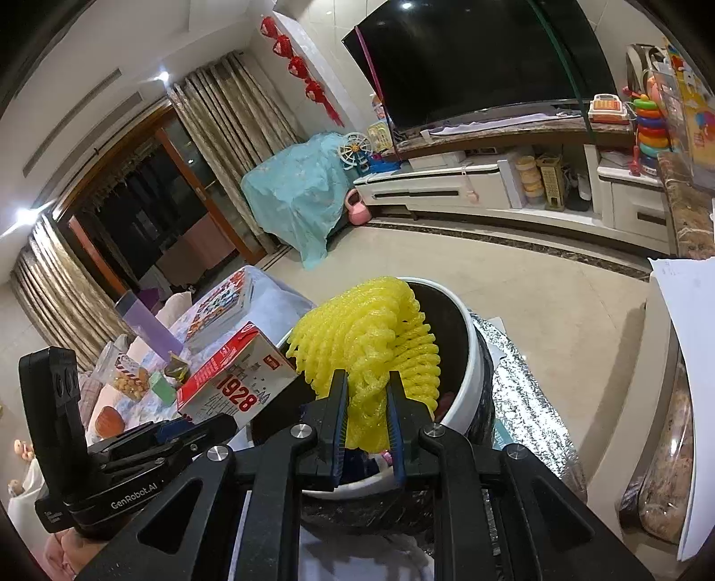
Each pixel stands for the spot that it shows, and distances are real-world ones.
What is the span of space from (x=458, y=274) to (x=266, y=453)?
108.0 cm

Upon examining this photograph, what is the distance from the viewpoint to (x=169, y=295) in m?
3.22

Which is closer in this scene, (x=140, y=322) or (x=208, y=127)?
(x=140, y=322)

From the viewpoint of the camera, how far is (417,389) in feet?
0.41

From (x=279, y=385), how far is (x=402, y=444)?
0.444ft

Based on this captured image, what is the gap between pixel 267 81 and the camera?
2.03 meters

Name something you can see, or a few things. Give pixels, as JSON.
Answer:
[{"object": "yellow foam fruit net", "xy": [371, 339]}]

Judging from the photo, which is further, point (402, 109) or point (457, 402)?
point (402, 109)

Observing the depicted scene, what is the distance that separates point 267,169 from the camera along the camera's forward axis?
210.2 cm

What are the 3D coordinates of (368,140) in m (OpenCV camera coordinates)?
(0.039, -1.134, 1.625)

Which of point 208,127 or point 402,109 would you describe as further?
point 208,127

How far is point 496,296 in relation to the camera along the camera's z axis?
863 mm

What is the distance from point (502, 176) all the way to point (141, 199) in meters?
3.84

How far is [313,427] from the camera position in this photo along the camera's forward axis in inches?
3.08

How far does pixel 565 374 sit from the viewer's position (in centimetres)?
54.4

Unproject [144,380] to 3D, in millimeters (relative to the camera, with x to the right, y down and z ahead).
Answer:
(-542, 181, 503)

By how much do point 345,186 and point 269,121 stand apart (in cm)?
136.7

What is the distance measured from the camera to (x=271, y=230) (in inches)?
87.79
